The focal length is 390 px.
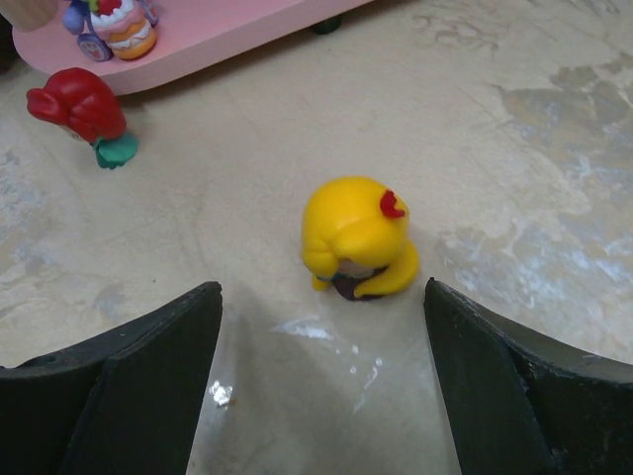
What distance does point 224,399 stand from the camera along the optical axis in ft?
0.494

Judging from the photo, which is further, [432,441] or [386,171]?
[386,171]

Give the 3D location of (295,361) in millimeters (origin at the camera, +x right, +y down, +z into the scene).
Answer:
(-11, 46, 152)

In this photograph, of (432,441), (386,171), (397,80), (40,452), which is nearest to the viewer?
(40,452)

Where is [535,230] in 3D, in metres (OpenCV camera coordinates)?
(0.085, -0.005, 0.156)

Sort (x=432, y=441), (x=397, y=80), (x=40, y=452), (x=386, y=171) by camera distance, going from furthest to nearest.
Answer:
(x=397, y=80) → (x=386, y=171) → (x=432, y=441) → (x=40, y=452)

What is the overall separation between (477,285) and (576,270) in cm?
3.7

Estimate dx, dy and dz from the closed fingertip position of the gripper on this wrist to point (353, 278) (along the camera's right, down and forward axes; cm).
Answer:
(1.2, -0.5, -0.6)

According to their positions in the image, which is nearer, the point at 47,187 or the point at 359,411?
the point at 359,411

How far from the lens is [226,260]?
0.177m

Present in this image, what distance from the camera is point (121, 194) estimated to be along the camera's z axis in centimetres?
20.7

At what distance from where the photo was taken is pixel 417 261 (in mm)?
145

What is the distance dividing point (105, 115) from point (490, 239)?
0.616ft

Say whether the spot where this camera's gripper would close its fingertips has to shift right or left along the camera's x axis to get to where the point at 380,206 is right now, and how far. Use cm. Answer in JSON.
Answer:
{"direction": "right", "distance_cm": 1.8}

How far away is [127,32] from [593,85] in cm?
22.8

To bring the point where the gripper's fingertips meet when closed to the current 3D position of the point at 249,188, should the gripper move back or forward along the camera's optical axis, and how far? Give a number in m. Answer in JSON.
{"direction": "forward", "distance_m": 0.043}

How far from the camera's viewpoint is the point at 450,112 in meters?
0.189

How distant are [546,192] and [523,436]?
119 mm

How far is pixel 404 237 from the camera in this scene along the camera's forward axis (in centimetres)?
12.0

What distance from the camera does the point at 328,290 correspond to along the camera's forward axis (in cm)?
16.2

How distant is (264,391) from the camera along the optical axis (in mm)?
149

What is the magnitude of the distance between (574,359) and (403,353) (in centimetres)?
7.6

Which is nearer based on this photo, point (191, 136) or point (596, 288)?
point (596, 288)

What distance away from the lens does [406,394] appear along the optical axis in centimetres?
13.9

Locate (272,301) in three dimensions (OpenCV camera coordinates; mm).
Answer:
(-22, 24, 164)

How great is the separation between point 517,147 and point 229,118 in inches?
5.83

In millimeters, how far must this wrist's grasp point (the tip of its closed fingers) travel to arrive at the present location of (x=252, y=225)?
53
